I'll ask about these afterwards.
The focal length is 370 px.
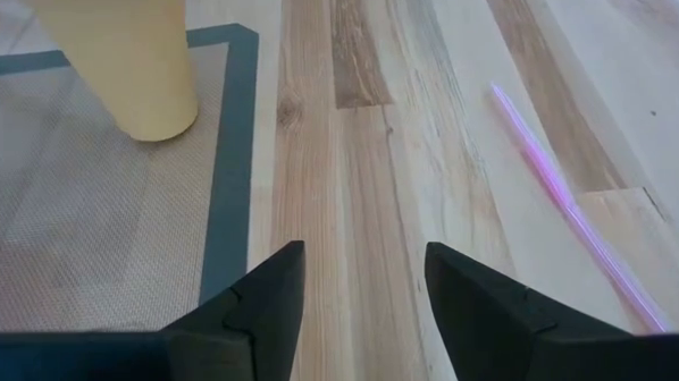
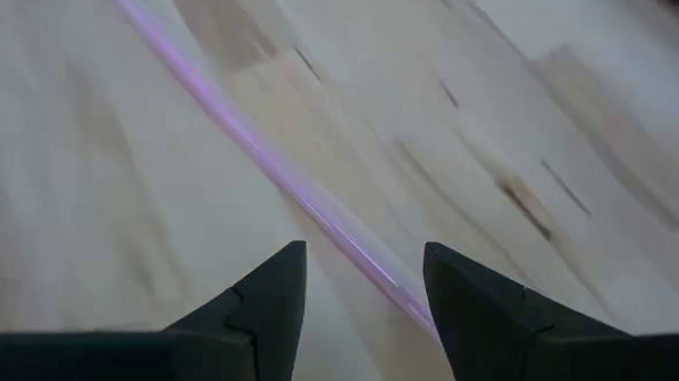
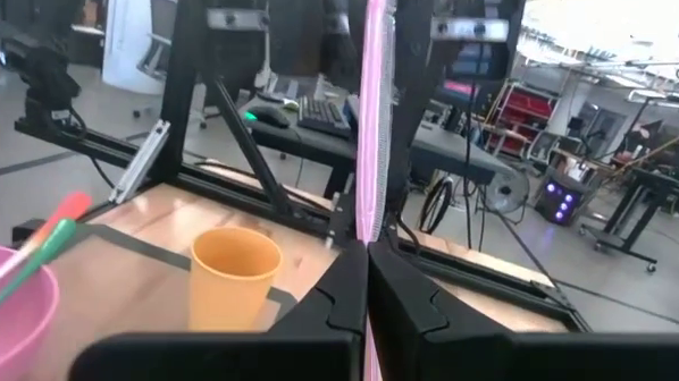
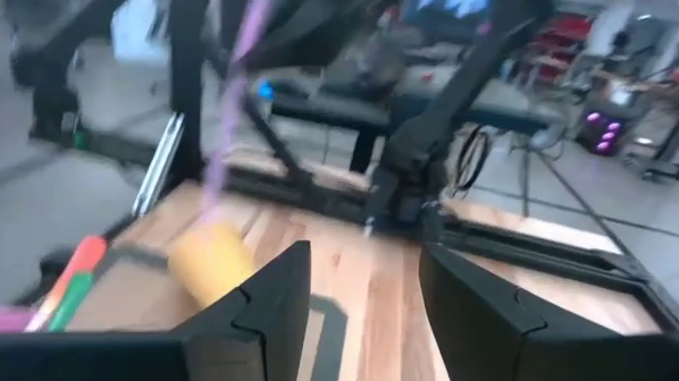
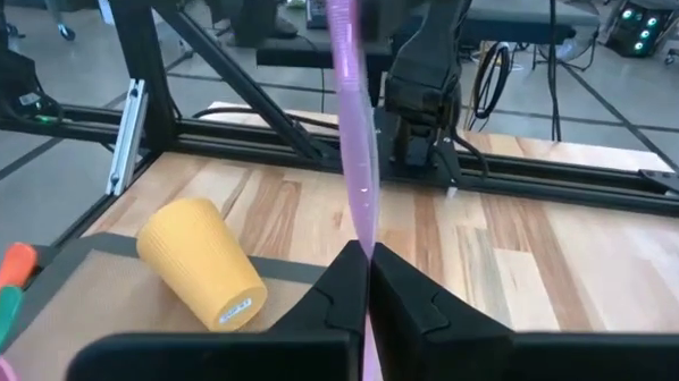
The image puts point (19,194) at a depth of 160.8 centimetres.
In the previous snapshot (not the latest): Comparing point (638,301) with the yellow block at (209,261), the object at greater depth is point (638,301).
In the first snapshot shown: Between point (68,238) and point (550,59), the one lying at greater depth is point (550,59).
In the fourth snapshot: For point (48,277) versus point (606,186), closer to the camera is point (48,277).
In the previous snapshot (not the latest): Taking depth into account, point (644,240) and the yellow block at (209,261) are 327.5 centimetres apart.
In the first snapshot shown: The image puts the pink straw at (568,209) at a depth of 20.5 centimetres.
